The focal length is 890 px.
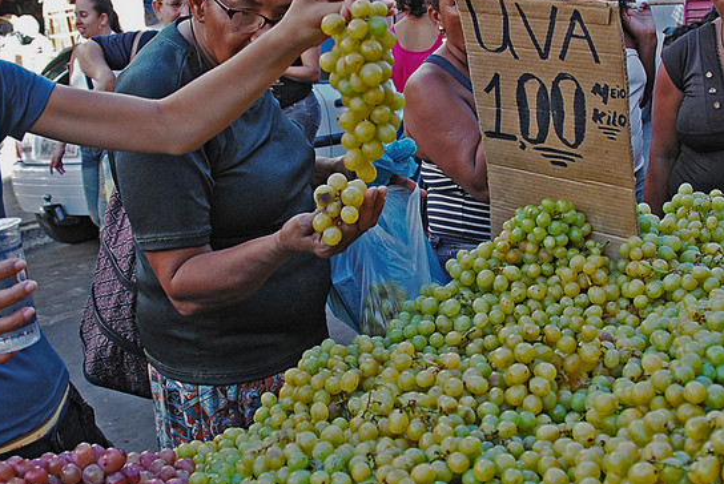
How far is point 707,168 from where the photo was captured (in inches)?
118

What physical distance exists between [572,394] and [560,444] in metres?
0.23

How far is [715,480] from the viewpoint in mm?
1191

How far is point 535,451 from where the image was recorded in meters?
1.41

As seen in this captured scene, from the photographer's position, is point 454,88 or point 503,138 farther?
point 454,88

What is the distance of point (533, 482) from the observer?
1.35 m

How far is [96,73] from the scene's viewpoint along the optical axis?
581cm

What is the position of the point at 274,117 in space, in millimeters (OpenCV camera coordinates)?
(-217, -311, 2217)

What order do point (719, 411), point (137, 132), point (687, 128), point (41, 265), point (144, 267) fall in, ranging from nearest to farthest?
point (719, 411)
point (137, 132)
point (144, 267)
point (687, 128)
point (41, 265)

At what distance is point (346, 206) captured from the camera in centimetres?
168

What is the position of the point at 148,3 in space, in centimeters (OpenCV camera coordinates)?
(-221, -247, 922)

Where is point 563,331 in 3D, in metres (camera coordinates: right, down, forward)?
(0.39, 0.17, 1.71)

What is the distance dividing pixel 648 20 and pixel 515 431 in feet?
9.65

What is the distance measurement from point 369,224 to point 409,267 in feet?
2.53

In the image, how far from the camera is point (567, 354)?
1658mm

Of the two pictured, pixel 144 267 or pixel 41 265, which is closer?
pixel 144 267

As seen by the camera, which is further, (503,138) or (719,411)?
(503,138)

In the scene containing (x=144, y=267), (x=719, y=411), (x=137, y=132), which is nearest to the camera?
(x=719, y=411)

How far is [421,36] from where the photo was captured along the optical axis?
15.6 ft

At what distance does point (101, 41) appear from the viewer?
19.6ft

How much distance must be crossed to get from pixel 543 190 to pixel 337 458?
0.93 meters

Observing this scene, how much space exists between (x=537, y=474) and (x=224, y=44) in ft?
3.93

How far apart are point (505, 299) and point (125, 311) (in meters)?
1.23
